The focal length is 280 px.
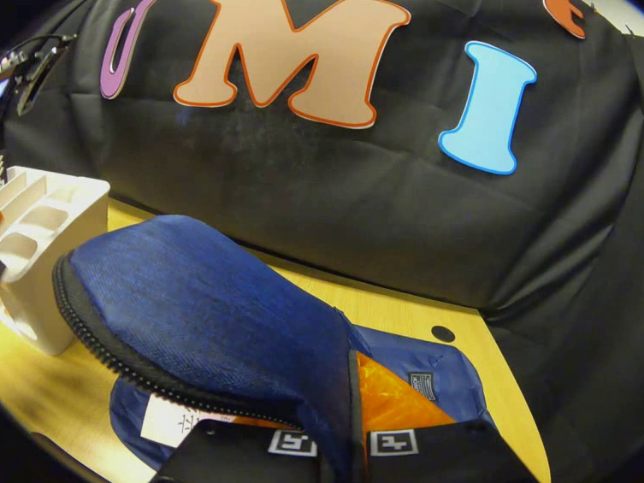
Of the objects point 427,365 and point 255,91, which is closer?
point 427,365

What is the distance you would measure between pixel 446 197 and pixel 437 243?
4.20 inches

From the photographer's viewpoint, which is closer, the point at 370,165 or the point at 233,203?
the point at 370,165

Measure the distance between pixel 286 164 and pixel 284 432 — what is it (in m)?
0.467

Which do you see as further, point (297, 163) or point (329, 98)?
point (297, 163)

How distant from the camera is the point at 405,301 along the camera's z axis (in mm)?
563

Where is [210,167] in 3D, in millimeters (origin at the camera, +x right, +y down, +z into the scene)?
(-221, -162, 493)

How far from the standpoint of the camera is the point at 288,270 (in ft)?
1.841

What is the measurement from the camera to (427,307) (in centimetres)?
55.5

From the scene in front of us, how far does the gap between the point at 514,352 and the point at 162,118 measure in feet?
3.657

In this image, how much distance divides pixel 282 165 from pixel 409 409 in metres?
0.464

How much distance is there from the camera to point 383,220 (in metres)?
0.503

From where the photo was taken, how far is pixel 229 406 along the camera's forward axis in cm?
7.5

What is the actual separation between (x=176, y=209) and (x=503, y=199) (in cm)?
69.2

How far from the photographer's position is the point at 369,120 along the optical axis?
422 millimetres

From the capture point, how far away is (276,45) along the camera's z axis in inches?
13.56

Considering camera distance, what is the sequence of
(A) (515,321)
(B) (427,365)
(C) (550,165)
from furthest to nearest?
1. (A) (515,321)
2. (C) (550,165)
3. (B) (427,365)

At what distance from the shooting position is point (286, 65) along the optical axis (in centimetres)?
37.0

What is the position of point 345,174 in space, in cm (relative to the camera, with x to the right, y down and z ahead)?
(4.0, -13.4, 47.2)

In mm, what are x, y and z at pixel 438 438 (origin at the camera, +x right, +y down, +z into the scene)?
(36, 74, 61)

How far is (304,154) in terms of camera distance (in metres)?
0.463

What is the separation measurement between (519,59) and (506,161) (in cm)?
26.3

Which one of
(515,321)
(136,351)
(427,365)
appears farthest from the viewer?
(515,321)
